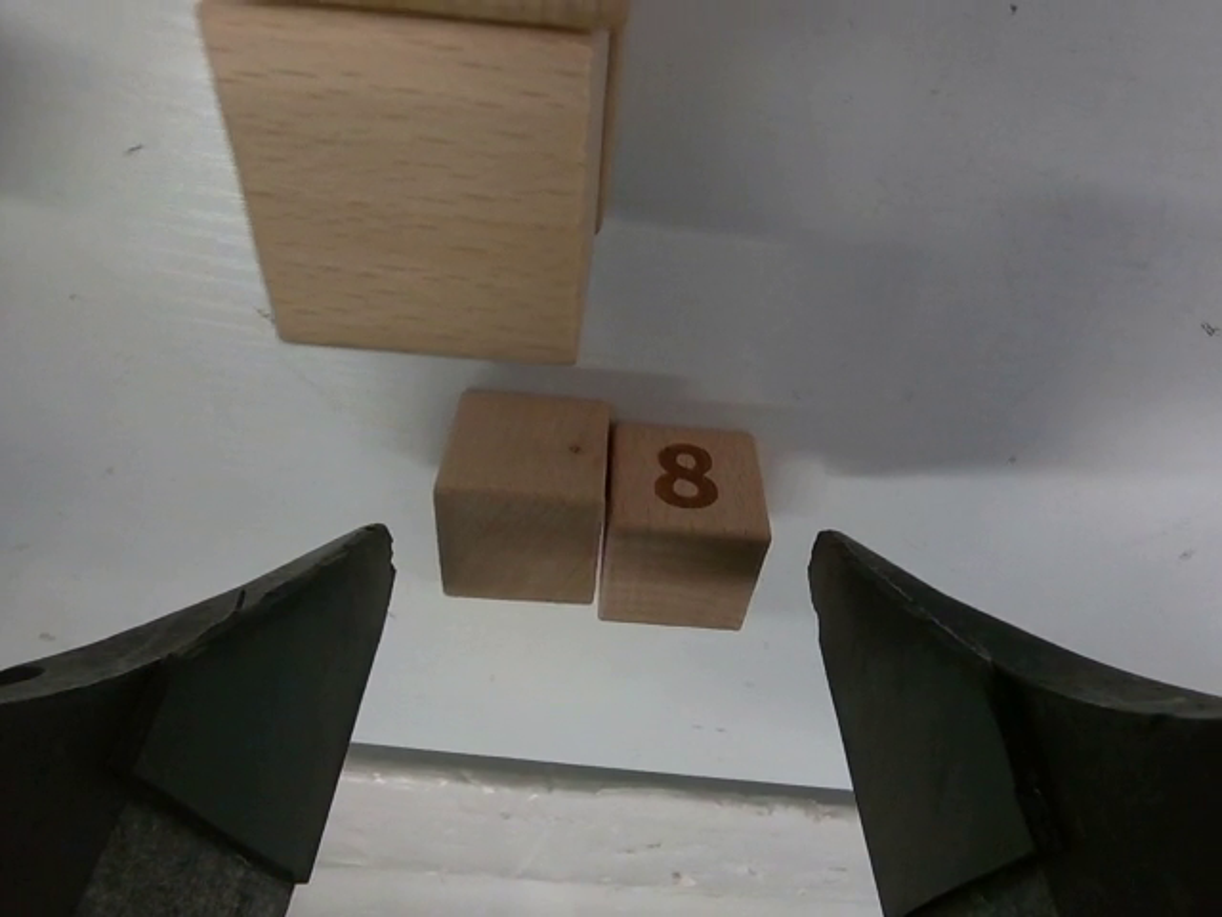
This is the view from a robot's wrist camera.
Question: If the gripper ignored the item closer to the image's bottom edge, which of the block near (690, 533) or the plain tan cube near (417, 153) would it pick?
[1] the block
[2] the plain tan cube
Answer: [2] the plain tan cube

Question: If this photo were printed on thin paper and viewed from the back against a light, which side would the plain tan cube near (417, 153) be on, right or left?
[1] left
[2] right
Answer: [2] right

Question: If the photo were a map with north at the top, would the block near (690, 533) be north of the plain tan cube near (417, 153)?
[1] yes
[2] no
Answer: [2] no

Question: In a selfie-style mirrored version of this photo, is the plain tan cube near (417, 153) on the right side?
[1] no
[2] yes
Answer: [2] yes

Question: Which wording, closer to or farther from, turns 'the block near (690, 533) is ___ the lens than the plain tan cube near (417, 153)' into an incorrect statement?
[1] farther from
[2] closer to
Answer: [2] closer to

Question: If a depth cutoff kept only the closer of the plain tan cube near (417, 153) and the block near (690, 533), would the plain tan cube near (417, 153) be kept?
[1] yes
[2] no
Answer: [1] yes

